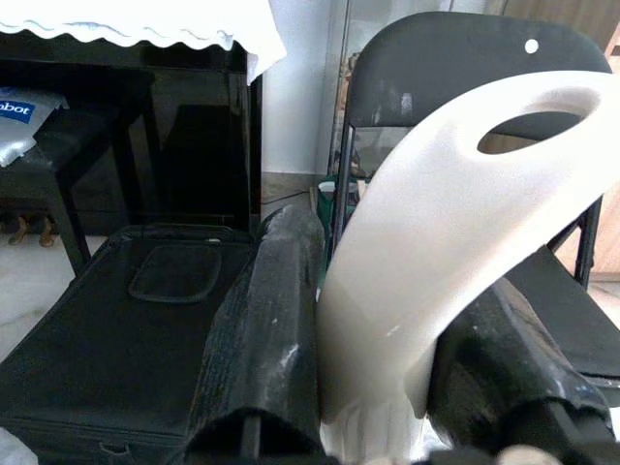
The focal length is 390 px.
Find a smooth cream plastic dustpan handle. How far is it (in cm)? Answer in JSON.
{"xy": [431, 203], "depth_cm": 5.9}
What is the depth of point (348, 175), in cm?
62.2
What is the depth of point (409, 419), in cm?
6.6
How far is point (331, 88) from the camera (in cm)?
117.2
